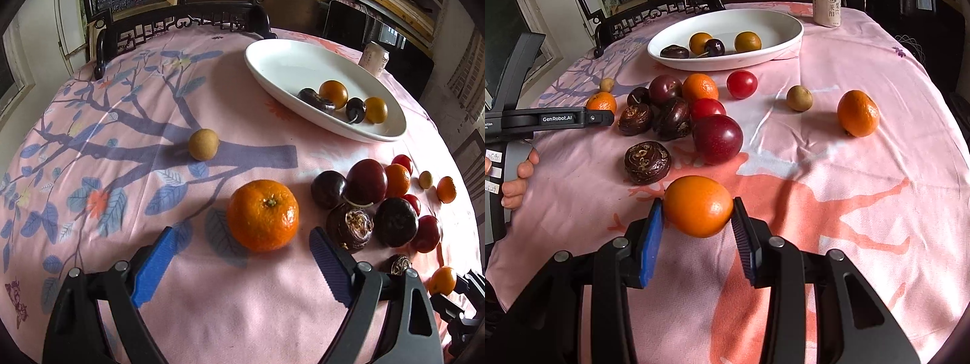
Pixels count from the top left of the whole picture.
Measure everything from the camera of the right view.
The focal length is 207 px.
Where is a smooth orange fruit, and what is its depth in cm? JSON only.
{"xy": [698, 206], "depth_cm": 10.4}
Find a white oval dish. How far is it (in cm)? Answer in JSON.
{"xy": [783, 32], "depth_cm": 28.8}
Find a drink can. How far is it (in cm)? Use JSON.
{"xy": [826, 6], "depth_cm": 28.0}
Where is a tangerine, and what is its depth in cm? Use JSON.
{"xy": [858, 113], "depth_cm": 12.6}
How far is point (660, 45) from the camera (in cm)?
32.9
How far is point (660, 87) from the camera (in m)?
0.208
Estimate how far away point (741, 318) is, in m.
0.088
